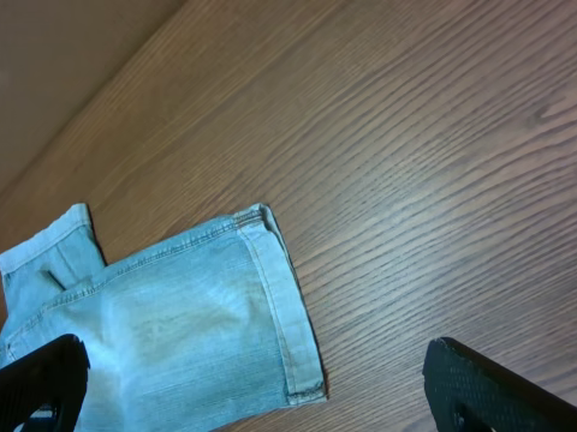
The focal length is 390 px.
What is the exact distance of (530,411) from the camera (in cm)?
6.4

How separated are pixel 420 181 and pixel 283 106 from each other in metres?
0.16

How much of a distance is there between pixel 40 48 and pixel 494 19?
1.598 feet

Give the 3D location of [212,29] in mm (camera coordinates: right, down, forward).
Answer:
(-95, -232, 474)

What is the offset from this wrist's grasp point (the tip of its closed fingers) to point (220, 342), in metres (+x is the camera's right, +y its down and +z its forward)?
(-0.065, 0.102, 0.319)

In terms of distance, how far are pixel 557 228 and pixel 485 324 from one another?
0.09m

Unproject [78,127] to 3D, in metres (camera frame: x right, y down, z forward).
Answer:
(-0.316, -0.133, 0.558)

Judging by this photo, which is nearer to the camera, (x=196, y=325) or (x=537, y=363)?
(x=537, y=363)

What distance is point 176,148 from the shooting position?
0.47m

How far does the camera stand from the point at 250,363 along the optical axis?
39.7 cm

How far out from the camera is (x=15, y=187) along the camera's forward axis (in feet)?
2.00

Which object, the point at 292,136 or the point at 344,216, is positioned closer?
the point at 344,216

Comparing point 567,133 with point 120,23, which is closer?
point 567,133

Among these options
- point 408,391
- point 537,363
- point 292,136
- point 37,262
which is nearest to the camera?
point 537,363

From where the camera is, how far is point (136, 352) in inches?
18.09

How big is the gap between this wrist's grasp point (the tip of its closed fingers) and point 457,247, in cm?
28.1

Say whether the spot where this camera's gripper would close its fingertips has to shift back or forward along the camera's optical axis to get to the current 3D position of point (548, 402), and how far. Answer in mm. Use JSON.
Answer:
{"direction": "back", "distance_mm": 29}

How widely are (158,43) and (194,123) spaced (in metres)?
0.14

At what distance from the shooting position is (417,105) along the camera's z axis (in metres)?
0.36

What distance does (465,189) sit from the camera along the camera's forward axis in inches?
13.26

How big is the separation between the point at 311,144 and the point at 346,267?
5.02 inches

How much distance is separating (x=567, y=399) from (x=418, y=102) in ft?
0.84

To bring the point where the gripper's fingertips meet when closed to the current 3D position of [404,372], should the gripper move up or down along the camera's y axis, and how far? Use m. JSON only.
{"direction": "down", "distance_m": 0.098}

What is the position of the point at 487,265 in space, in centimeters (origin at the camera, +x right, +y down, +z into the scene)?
(15.7, 4.0, 32.4)

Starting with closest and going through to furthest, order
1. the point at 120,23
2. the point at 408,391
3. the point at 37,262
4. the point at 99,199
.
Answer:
the point at 408,391 < the point at 120,23 < the point at 99,199 < the point at 37,262

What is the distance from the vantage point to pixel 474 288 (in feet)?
1.07

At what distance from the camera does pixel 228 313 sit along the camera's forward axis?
41.4cm
